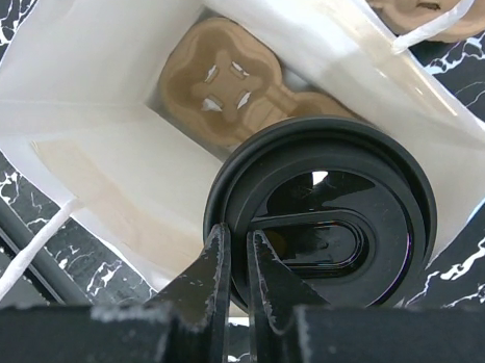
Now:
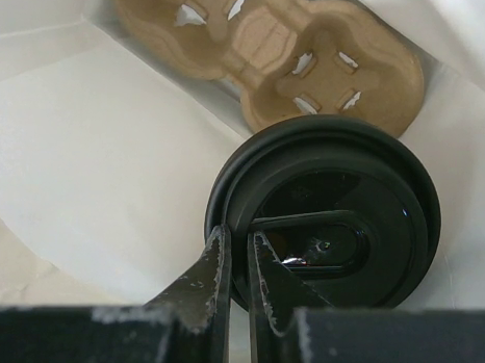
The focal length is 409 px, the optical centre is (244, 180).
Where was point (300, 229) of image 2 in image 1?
moved
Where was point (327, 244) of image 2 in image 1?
moved
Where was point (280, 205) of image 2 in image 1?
moved
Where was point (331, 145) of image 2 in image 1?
moved
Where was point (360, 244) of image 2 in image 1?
moved
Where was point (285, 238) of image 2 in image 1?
moved
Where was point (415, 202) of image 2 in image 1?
moved
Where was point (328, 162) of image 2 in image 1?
moved
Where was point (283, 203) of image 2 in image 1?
moved
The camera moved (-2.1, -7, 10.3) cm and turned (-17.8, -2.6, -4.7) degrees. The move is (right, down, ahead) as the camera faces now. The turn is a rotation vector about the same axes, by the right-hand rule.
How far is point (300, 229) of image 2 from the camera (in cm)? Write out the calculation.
Same point in image 1: it moved, so can't triangulate
Depth ≈ 14.6 cm
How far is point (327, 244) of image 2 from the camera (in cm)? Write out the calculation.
Same point in image 1: it moved, so can't triangulate
Depth ≈ 14.9 cm
